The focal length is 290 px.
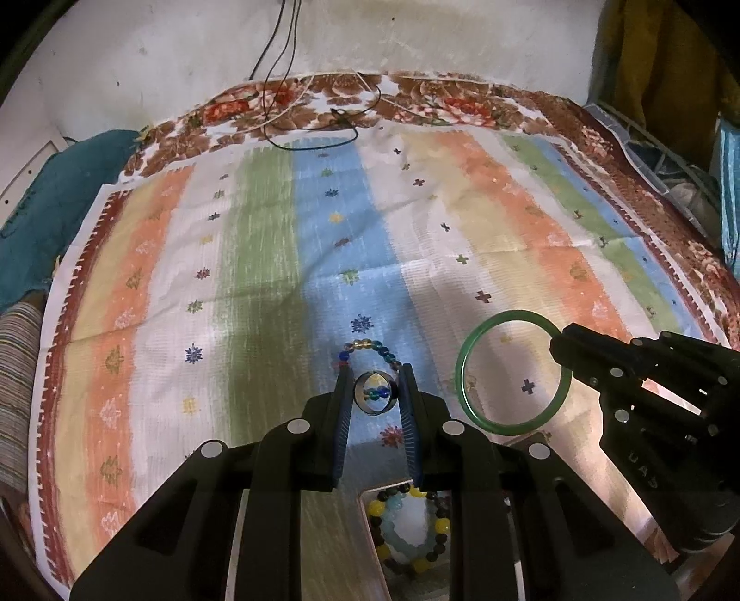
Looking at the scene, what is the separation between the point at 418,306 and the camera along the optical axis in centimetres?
30.1

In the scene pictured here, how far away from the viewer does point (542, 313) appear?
0.992 ft

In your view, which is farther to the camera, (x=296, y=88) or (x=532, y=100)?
(x=532, y=100)

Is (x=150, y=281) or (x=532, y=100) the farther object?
(x=532, y=100)

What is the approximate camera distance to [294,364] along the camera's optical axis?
26.2cm

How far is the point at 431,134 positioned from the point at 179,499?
691mm

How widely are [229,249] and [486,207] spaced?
385 mm

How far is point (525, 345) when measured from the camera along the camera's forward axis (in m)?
0.277

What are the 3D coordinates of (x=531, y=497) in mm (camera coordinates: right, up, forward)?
(38, -46, 49)

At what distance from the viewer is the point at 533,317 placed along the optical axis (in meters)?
0.148

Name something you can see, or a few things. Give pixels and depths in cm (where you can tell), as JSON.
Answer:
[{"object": "striped cloth", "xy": [259, 259], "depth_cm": 33.3}, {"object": "wire rack", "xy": [666, 162]}, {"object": "teal cushion", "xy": [51, 204]}, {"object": "jewelry box", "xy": [407, 532], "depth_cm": 17.7}, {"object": "small dark metal ring", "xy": [375, 393]}]

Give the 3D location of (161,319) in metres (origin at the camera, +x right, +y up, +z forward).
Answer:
(-0.259, -0.017, 0.274)

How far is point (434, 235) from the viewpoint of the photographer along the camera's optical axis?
0.358 metres

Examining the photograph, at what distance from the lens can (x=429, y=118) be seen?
1.987 feet

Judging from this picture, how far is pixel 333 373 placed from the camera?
26.0 centimetres

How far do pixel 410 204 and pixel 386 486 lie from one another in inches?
13.96

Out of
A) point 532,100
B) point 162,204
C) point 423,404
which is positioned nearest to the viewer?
point 423,404

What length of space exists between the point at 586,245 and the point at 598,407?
0.955 ft
